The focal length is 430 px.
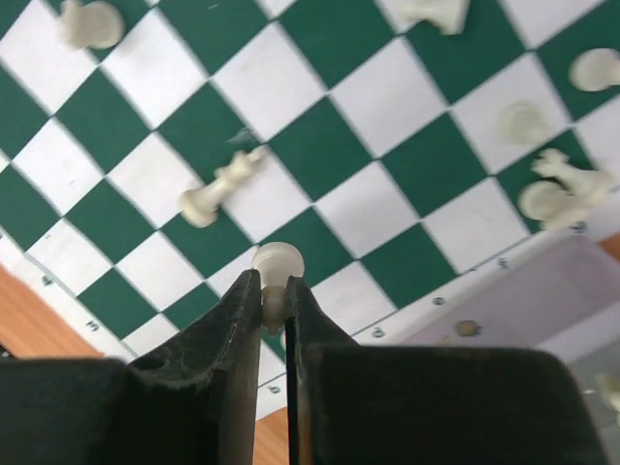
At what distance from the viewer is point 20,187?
21.8cm

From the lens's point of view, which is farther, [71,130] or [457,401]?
[71,130]

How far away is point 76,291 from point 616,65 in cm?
28.3

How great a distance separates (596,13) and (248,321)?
175 mm

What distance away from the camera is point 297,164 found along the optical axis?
0.202 meters

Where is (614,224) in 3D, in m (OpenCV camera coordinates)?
(0.140, -0.004, 0.203)

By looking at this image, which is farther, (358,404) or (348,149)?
(348,149)

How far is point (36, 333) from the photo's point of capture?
262 millimetres

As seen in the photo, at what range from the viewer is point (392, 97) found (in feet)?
0.612

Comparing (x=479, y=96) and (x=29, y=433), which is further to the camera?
(x=479, y=96)

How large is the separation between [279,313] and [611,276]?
0.146m

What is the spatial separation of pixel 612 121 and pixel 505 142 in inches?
1.66

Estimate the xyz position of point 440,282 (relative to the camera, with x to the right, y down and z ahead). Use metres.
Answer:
(0.066, 0.025, 0.222)

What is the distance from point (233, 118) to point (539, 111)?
132 mm

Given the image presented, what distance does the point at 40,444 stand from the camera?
0.095 feet

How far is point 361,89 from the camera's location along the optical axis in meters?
0.186

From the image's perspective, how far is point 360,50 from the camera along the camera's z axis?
0.589 feet

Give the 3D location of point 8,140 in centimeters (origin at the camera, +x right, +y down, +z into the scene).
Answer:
(-15.2, -4.6, 20.8)

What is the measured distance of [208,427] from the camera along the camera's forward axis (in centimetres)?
6.1

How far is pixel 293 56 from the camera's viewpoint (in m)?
0.182

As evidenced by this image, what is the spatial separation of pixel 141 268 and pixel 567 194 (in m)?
0.212

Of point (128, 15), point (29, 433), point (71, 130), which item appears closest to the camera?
point (29, 433)

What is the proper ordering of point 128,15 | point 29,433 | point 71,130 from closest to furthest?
point 29,433 < point 128,15 < point 71,130
